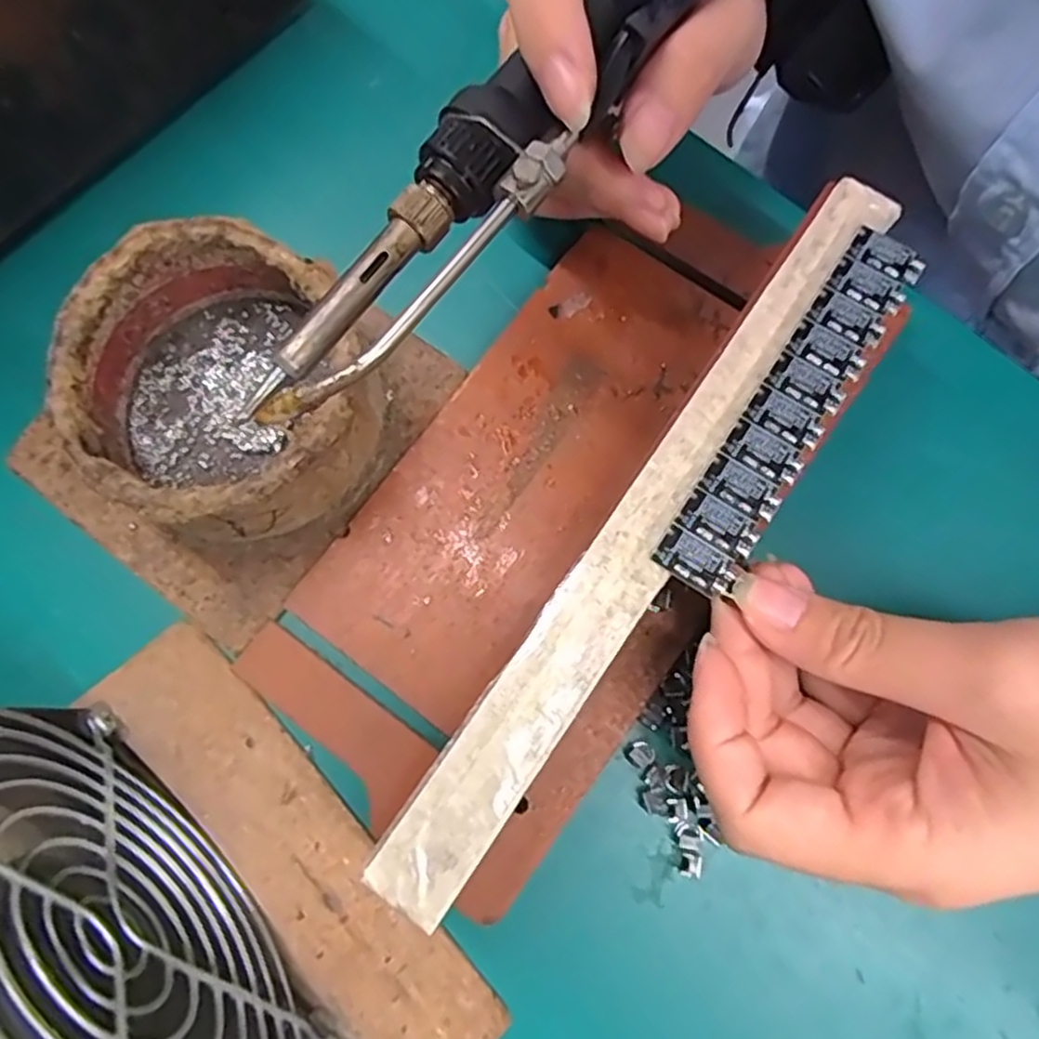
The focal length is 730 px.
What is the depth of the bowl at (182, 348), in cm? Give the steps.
Edges: (46, 393), (385, 393)
Physical size ~ 9.7 cm
Size in pixels = 385 - 46 = 339 px
Distance = focal length * physical size / size in pixels = 730 * 9.7 / 339 = 20.9 cm
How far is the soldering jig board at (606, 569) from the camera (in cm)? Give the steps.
Edges: (870, 188), (394, 904)
Physical size ~ 23.8 cm
Size in pixels = sqrt((870 - 394)**2 + (904 - 188)**2) = 860 px
Distance = focal length * physical size / size in pixels = 730 * 23.8 / 860 = 20.2 cm
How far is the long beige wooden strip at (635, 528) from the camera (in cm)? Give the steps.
Edges: (873, 190), (393, 908)
Physical size ~ 21.5 cm
Size in pixels = sqrt((873 - 393)**2 + (908 - 190)**2) = 864 px
Distance = focal length * physical size / size in pixels = 730 * 21.5 / 864 = 18.2 cm
